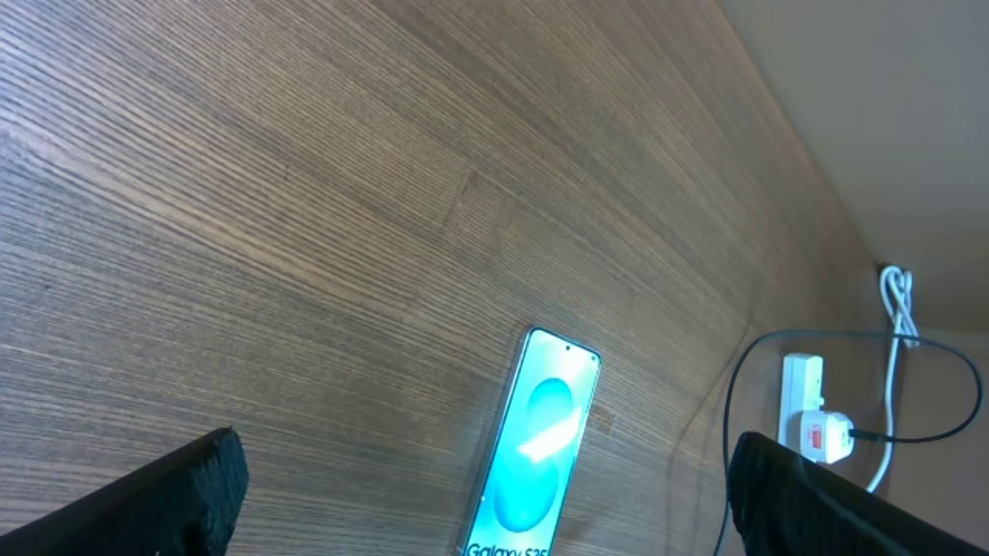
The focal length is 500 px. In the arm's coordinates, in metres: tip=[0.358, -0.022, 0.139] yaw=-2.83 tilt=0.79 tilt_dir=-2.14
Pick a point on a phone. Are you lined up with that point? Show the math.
Phone: pixel (516, 504)
Spot straight below the gripper: (272, 356)
Error right in the picture ~ 0.139 m
Error up in the picture ~ -0.098 m
Picture right, in the arm's axes = (cos(yaw), sin(yaw)) = (cos(-2.83), sin(-2.83)) = (-0.952, -0.307)
Picture up, in the arm's axes = (-sin(yaw), cos(yaw)) = (0.307, -0.952)
Move = error right * picture right + error up * picture up = 0.139 * (-0.952, -0.307) + (-0.098) * (0.307, -0.952) = (-0.162, 0.051) m
Target = tip + move = (0.358, -0.022) + (-0.162, 0.051) = (0.196, 0.029) m
Distance to move = sqrt((-0.162)**2 + 0.051**2) = 0.170 m
Lined up (within 0.02 m)? 0.170 >= 0.02, so no
